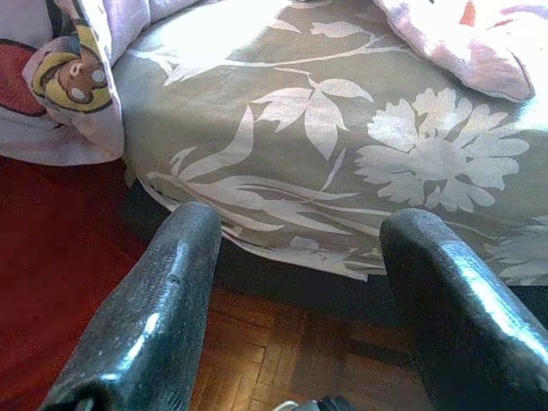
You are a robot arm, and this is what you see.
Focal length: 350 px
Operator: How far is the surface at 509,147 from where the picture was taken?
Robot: 8.8 in
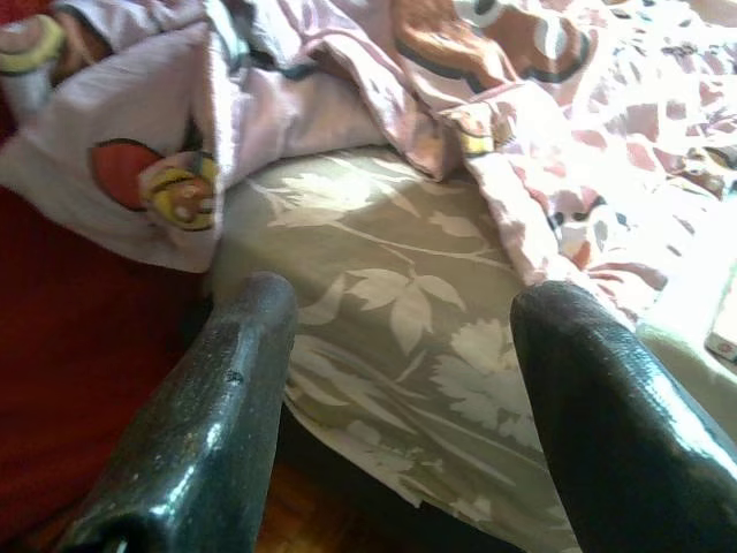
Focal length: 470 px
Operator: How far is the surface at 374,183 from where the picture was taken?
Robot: 15.3 in
